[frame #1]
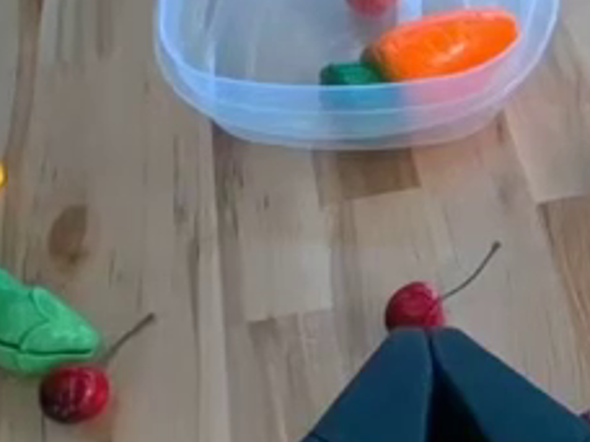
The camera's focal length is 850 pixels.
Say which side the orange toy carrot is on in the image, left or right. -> right
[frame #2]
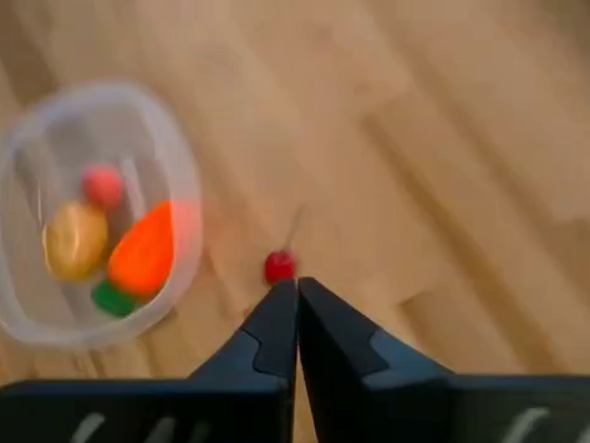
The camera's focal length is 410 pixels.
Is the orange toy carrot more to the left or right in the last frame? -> left
